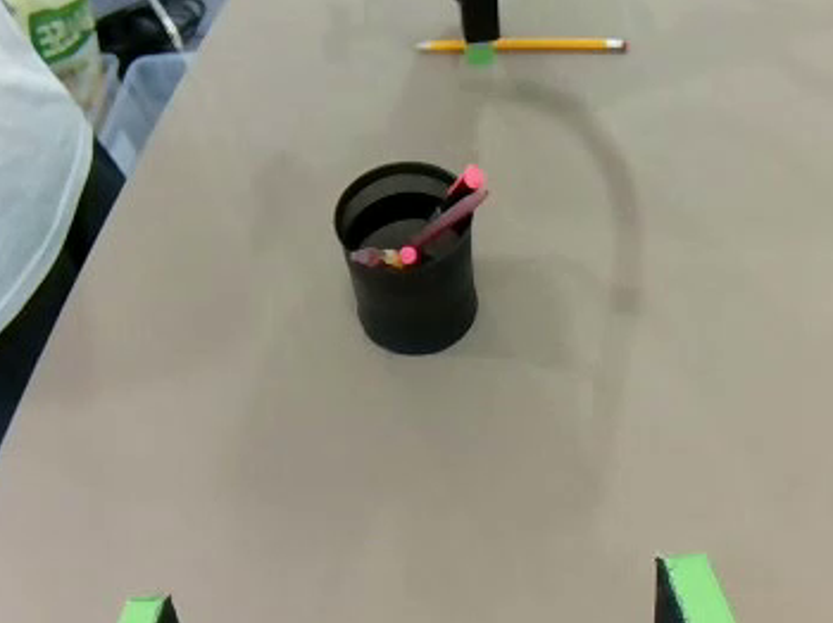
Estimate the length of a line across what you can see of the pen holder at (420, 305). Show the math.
Real size ~ 12.4 cm
Opposite edges: (388, 167), (438, 351)
Size in the image = sqrt((438 - 388)**2 + (351 - 167)**2) = 191 px
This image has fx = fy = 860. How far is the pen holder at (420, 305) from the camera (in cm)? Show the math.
Depth = focal length * real size / size in the image = 860 * 12.4 / 191 = 55.8 cm
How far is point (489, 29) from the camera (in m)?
0.636
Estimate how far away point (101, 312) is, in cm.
61.8
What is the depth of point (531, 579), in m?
0.494
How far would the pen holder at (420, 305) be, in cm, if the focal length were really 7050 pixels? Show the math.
Depth = focal length * real size / size in the image = 7050 * 12.4 / 191 = 457.7 cm
